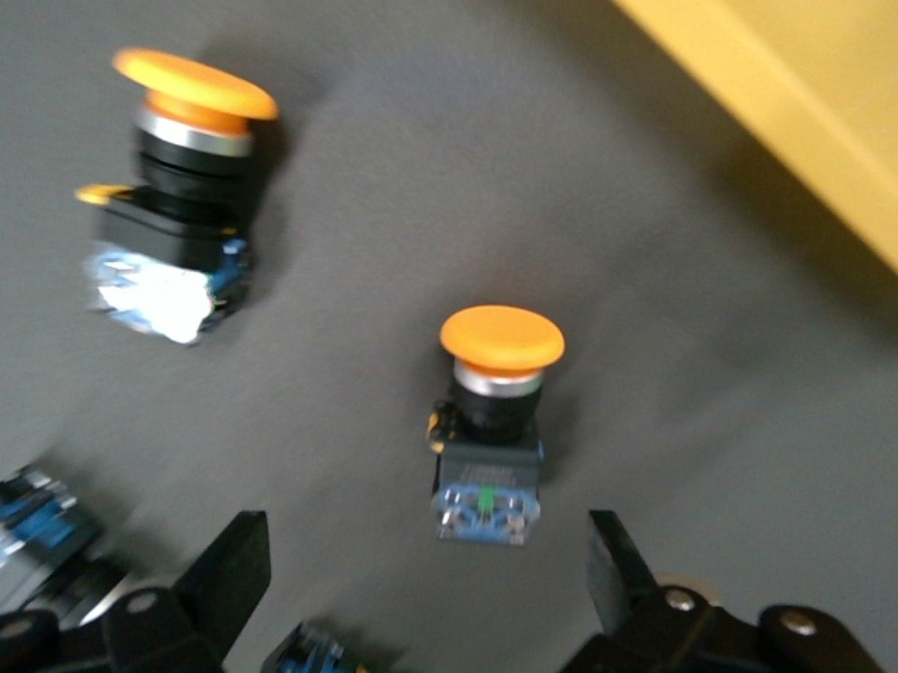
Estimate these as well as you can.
Measure the width of the yellow-capped button at (497,340) from the image. No need to be exact. Tell me briefly. Answer: Maybe 38mm.
